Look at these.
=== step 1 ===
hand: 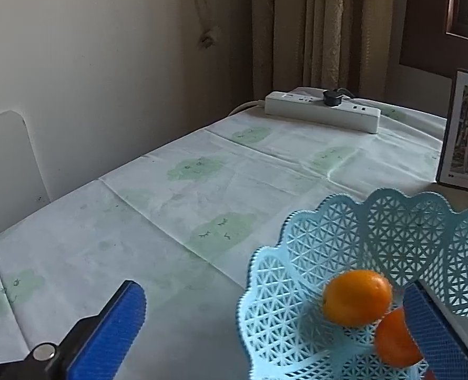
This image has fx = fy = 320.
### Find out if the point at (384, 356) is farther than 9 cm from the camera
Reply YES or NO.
YES

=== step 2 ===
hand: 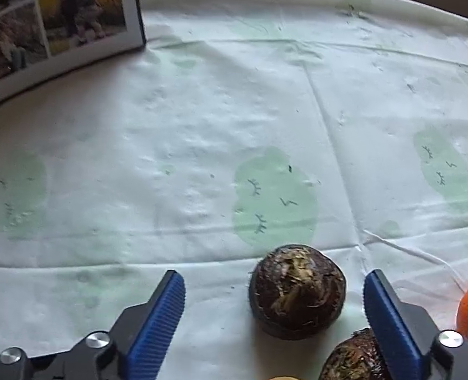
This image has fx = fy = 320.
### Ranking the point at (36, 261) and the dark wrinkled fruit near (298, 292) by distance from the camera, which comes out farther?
The point at (36, 261)

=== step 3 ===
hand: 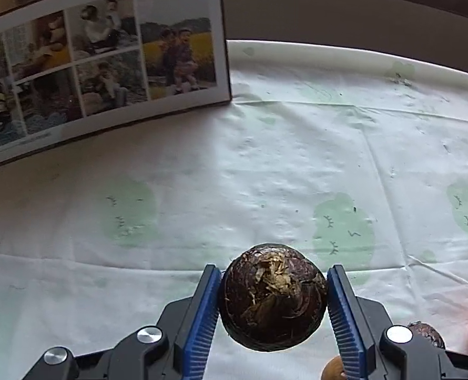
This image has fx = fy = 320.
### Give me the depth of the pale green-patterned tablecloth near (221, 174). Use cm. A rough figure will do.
Approx. 25 cm

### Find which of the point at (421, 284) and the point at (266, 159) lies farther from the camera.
The point at (266, 159)

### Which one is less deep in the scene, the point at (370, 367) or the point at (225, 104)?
The point at (370, 367)

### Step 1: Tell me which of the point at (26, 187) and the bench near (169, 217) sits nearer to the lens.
The bench near (169, 217)

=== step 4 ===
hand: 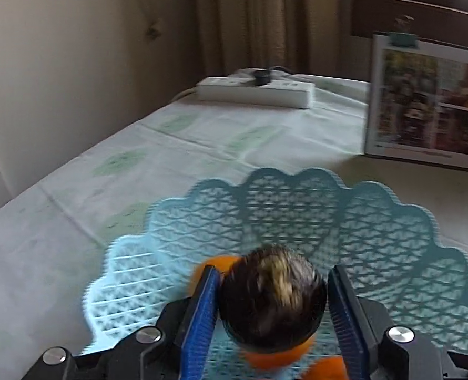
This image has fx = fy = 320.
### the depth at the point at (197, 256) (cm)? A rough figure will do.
Approx. 23 cm

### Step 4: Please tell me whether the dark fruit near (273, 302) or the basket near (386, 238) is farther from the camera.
The basket

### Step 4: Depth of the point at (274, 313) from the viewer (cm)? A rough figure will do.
Approx. 10 cm

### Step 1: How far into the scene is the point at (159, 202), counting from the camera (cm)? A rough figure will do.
Approx. 32 cm

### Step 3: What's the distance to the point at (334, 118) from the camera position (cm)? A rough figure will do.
Approx. 30 cm

